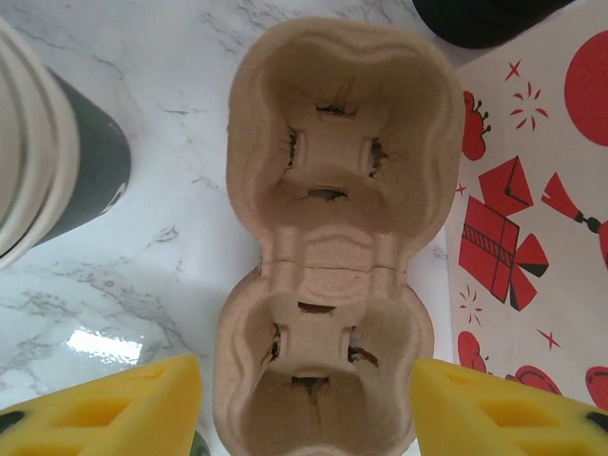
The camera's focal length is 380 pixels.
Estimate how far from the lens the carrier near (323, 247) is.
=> About 16.7 cm from the camera.
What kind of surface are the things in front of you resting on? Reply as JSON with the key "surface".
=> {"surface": "white marble-patterned surface with grey veins"}
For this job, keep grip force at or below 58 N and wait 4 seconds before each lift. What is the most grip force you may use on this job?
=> 58 N
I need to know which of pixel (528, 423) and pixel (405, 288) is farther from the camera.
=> The farther one is pixel (405, 288).
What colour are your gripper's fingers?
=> Mostly yellow
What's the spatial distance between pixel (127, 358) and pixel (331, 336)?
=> Roughly 12.4 cm in a straight line.
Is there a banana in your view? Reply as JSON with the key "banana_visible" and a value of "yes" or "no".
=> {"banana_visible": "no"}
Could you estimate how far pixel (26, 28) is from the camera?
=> That's 19.6 cm.
